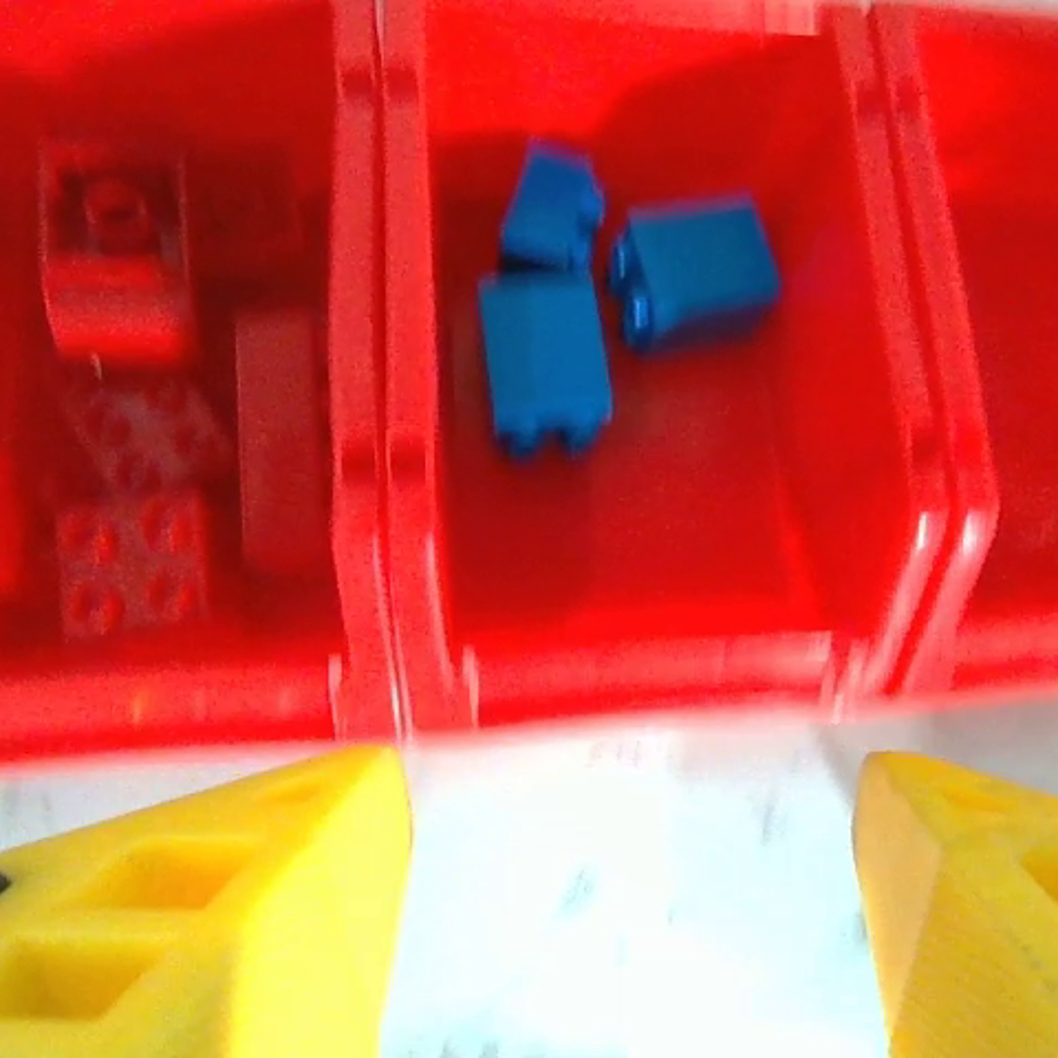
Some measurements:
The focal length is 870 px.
Seen from in front of a backlit sign showing this photo, does the small blue plastic brick at <695, 274> appear to the left or right of the red lego at <131, 552>? right
If a divider were set up midway between the blue lego at <552, 221> and the red lego at <131, 552>, which compartment would the blue lego at <552, 221> end up in, from the camera's view: left or right? right
